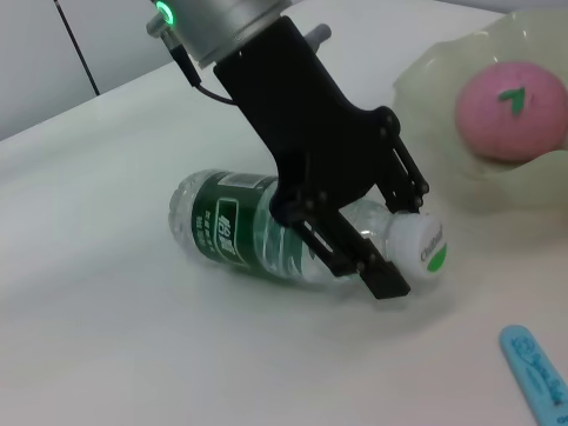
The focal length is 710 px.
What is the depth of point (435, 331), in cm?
36.1
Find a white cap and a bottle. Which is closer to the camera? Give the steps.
White cap: at (418, 246), depth ≈ 36.3 cm
Bottle: at (221, 223), depth ≈ 42.8 cm
Comparison: 36.3 < 42.8
Closer to the camera: white cap
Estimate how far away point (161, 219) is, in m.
0.553
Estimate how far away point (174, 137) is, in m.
0.679
